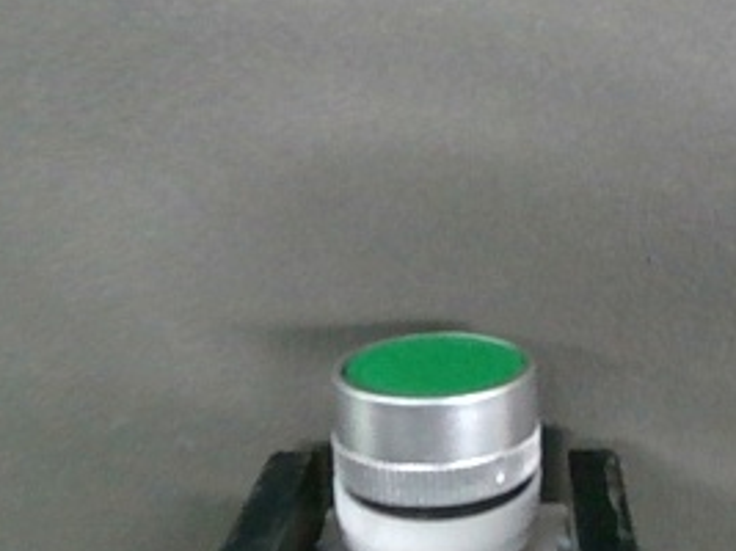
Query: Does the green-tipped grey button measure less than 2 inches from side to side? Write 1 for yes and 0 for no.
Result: 1
